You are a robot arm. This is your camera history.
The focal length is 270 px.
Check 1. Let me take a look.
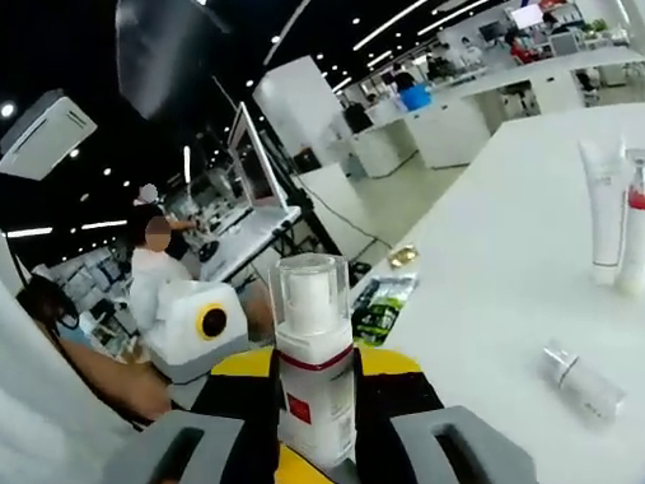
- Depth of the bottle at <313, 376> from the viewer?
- 9.5 cm
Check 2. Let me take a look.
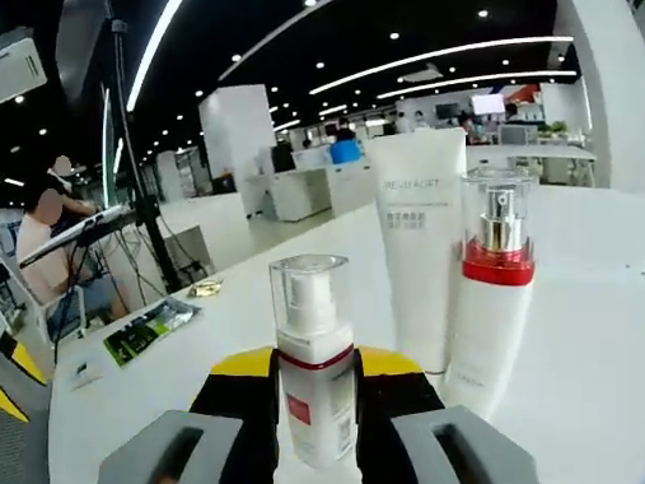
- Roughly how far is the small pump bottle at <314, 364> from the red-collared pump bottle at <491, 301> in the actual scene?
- 8.2 cm
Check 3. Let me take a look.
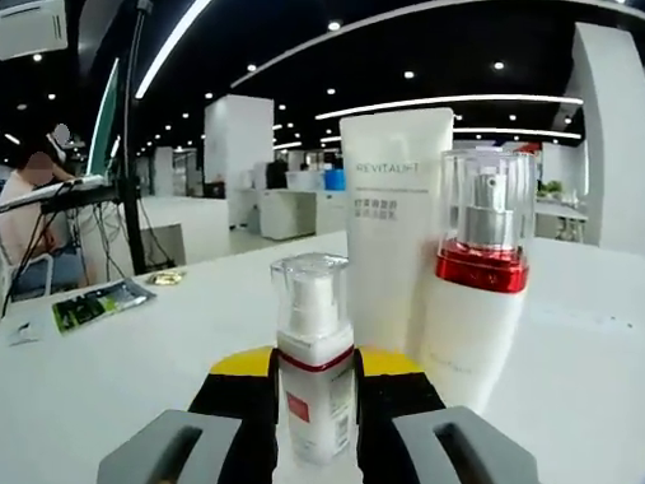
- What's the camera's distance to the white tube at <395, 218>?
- 11.3 cm
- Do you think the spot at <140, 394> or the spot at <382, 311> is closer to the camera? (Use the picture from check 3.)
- The spot at <382, 311>
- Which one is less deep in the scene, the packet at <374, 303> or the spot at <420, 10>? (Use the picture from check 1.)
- The packet at <374, 303>
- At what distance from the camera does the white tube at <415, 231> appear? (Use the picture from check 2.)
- 13.5 cm
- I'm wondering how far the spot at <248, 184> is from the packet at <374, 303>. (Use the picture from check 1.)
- 47.2 cm
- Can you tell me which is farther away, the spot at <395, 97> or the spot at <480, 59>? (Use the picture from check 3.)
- The spot at <395, 97>
